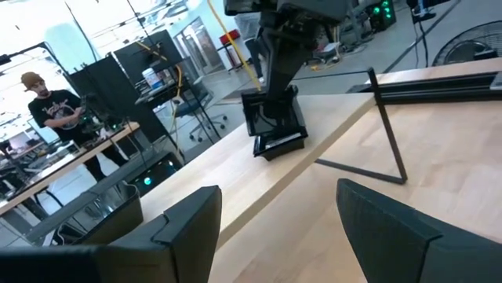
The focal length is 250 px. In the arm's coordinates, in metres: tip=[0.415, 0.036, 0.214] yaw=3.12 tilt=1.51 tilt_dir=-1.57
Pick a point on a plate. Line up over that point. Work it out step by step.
Plate: pixel (274, 129)
Spot straight below the gripper: below the picture
Offset right in the picture ~ -0.003 m
Offset up in the picture ~ 0.200 m
Picture right, in the arm's axes = (cos(yaw), sin(yaw)) = (cos(3.12), sin(3.12)) = (-1.000, 0.022)
Picture up, in the arm's axes = (-sin(yaw), cos(yaw)) = (-0.022, -1.000)
Move = offset right * picture right + offset up * picture up = -0.003 * (-1.000, 0.022) + 0.200 * (-0.022, -1.000) = (-0.001, -0.200) m
Goal = tip + move = (0.415, 0.036) + (-0.001, -0.200) = (0.414, -0.164) m
Distance to move = sqrt((-0.001)**2 + (-0.200)**2) = 0.200 m
Lined up to begin with (within 0.02 m)? 0.200 >= 0.02, so no
